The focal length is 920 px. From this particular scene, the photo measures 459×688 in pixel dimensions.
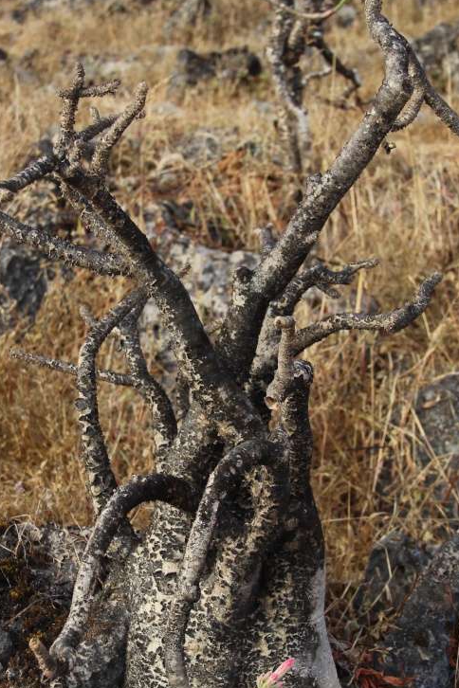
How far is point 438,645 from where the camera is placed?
217 cm

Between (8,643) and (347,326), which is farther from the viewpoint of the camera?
(8,643)

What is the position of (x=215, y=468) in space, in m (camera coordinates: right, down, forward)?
(-0.02, 0.22, 1.60)

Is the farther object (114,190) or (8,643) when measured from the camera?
(114,190)

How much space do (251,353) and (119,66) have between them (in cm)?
692

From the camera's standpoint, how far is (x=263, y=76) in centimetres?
729

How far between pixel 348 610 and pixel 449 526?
2.86 ft

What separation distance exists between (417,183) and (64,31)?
6.55 m

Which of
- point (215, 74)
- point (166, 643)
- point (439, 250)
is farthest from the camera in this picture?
point (215, 74)

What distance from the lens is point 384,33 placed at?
1.44m

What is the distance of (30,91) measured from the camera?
708cm

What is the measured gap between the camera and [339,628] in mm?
2306

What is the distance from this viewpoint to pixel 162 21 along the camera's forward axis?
1007 centimetres

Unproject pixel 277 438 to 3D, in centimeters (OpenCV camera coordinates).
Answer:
(9, 18, 174)

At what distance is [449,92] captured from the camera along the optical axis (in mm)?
6397

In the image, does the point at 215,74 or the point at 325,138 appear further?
the point at 215,74

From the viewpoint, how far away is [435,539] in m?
3.00

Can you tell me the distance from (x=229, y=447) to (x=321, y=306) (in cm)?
226

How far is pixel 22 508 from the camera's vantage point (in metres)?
2.64

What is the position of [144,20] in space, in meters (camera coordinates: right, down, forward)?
(-0.92, -3.52, 10.08)

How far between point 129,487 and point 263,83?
6.03 metres

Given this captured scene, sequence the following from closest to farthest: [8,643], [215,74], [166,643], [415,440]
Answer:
[166,643]
[8,643]
[415,440]
[215,74]

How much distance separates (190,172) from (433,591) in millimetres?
3242
